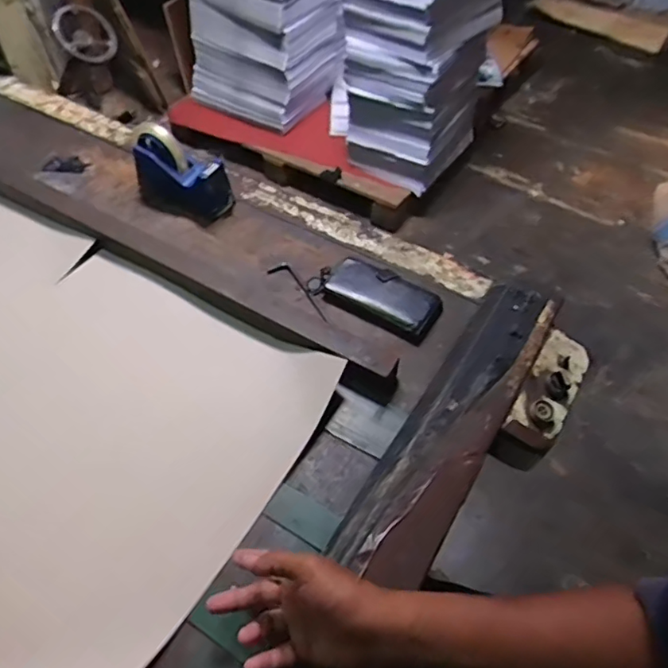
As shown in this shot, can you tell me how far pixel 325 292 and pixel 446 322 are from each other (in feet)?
0.569

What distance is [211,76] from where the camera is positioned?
2.299 meters

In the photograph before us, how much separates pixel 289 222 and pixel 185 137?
1793mm

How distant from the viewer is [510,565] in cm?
136.9

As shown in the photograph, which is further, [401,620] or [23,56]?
[23,56]

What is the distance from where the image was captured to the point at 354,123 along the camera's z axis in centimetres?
205.8

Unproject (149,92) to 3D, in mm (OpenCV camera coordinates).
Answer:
(-828, -1081, 2520)

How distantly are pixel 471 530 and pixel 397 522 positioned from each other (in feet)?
3.013

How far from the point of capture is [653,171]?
2.334 m

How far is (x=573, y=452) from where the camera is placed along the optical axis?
1535mm

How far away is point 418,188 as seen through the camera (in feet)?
6.832

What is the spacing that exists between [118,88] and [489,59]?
1.659 metres

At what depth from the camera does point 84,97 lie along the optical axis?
2442 mm

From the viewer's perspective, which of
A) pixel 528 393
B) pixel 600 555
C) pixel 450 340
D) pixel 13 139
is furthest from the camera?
pixel 600 555

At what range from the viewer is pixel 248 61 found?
219.3 centimetres

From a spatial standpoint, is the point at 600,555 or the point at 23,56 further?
the point at 600,555

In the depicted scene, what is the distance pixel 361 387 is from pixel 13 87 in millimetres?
1016

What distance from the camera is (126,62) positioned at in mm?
2381

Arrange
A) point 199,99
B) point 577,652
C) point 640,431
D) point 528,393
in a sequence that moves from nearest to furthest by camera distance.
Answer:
point 577,652, point 528,393, point 640,431, point 199,99

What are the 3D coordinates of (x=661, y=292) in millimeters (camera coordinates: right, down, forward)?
(1086, -138, 1867)

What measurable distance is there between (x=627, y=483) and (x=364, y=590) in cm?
131.6

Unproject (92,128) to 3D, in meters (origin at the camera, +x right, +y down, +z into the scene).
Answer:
(-0.456, -0.388, 1.062)

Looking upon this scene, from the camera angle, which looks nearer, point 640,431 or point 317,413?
point 317,413
